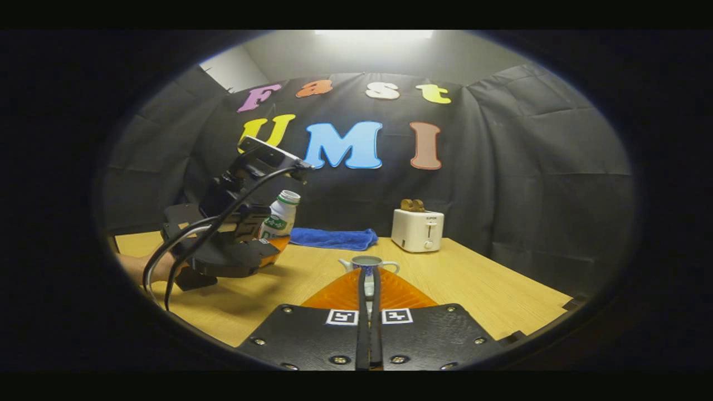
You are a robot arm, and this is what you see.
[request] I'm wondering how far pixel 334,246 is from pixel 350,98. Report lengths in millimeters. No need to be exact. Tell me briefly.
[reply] Approximately 824 mm.
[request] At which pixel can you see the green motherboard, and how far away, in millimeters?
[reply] I don't see any green motherboard in this image.
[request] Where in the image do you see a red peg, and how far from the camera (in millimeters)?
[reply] I can't see the red peg here.
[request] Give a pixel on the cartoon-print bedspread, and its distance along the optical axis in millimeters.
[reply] I don't see any cartoon-print bedspread in this image.
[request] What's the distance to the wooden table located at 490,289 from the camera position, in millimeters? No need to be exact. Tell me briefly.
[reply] Around 234 mm.
